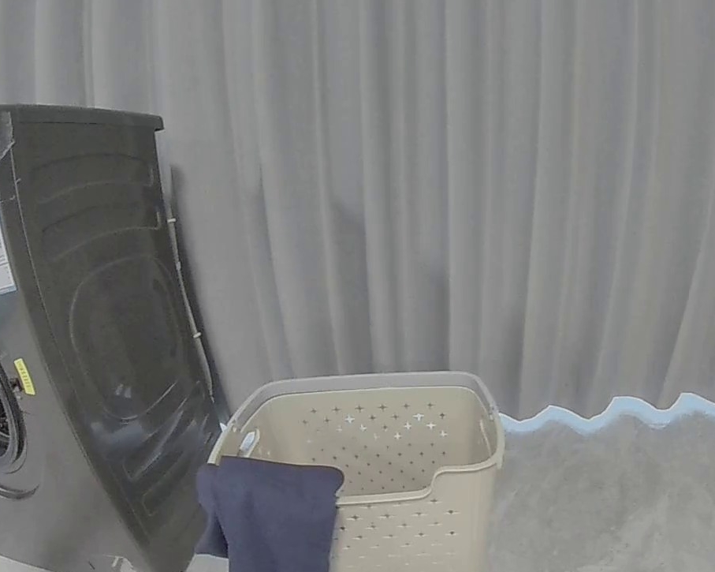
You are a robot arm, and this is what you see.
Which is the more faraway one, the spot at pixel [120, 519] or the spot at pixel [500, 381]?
The spot at pixel [500, 381]
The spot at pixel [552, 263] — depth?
91.0 cm
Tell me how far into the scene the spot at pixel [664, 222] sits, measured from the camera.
83.6 cm
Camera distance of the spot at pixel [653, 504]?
64.2 cm
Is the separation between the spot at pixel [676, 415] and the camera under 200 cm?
Yes
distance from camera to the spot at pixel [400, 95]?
88.5 cm
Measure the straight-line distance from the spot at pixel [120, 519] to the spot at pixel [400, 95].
96.7 cm
